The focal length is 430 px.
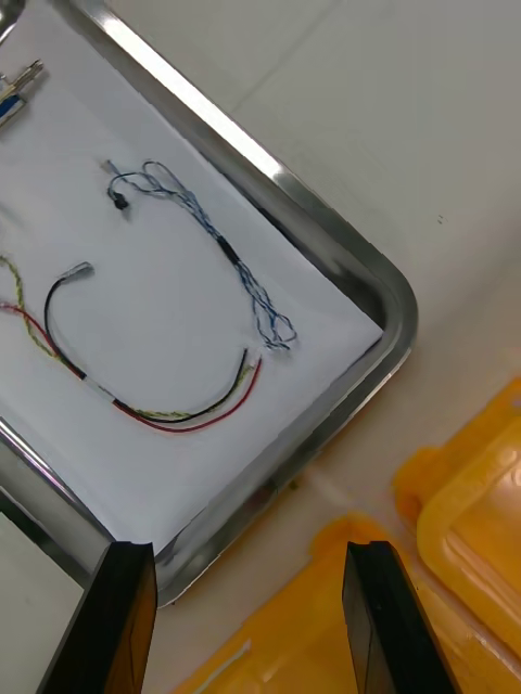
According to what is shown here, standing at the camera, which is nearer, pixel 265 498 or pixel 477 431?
pixel 265 498

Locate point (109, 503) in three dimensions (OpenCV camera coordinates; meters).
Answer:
(-0.092, 0.102, 0.277)

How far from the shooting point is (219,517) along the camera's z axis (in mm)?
253

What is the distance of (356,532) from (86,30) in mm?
351

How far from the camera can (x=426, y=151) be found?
0.866 ft

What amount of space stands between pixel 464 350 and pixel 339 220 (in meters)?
0.12

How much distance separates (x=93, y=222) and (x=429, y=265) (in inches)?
8.38

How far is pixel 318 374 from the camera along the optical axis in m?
0.26

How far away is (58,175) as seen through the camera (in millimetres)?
271

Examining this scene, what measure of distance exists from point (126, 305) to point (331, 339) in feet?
0.43

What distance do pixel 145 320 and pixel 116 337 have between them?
2.2 cm

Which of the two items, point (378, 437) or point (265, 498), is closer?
point (265, 498)

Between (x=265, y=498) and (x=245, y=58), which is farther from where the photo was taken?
(x=245, y=58)

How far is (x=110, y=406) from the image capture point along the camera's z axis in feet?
0.90

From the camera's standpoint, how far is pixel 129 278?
0.890 feet

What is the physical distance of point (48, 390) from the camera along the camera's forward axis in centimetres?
27.6

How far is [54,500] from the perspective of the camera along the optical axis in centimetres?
26.8

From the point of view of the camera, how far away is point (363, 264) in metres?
0.23

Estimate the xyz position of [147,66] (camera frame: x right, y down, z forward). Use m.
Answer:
(-0.059, -0.158, 0.239)

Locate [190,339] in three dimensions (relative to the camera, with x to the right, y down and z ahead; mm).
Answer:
(-38, -4, 270)

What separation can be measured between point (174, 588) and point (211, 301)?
0.564 feet
